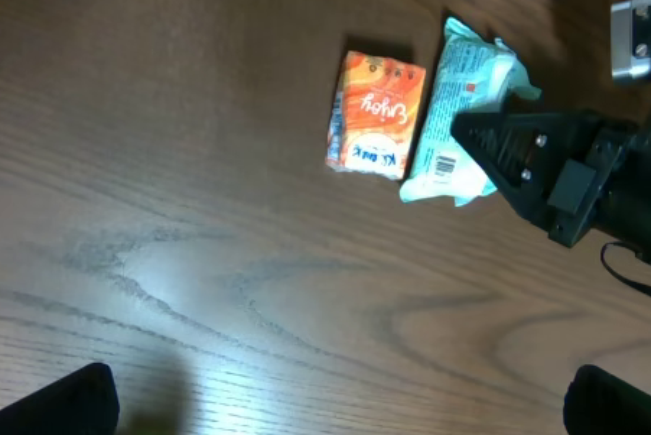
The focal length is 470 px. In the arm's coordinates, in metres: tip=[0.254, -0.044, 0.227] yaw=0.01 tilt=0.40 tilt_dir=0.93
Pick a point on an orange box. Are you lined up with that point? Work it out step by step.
Orange box: pixel (380, 91)
Spot straight below the gripper: (252, 224)
Offset right in the image ≈ 0.079 m
Offset up in the image ≈ 0.088 m
Image right, in the arm's axes = (cos(yaw), sin(yaw)) = (cos(0.01), sin(0.01)) = (1.000, 0.010)
Image up, in the arm's axes = (-sin(yaw), cos(yaw)) = (-0.010, 1.000)
Move = offset right × image right + offset up × image up = 0.079 × (1.000, 0.010) + 0.088 × (-0.010, 1.000) = (0.078, 0.089) m
Target = tip + move = (0.254, -0.044) + (0.078, 0.089) = (0.332, 0.045) m
Length of the move = √(0.078² + 0.089²) = 0.118 m
Lined up (within 0.02 m)? 0.118 ≥ 0.02, so no
